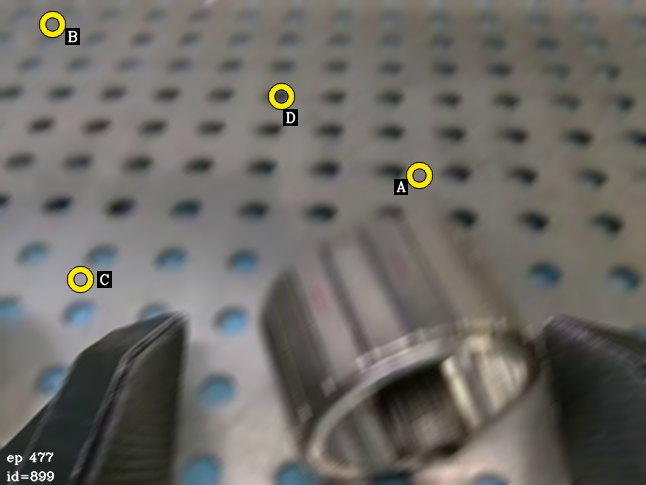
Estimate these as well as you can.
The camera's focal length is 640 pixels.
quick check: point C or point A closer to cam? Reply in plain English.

I'd say point C.

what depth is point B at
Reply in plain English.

19.3 cm or so.

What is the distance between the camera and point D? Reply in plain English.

Its depth is about 16.8 cm.

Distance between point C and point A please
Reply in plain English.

Approximately 7.5 cm.

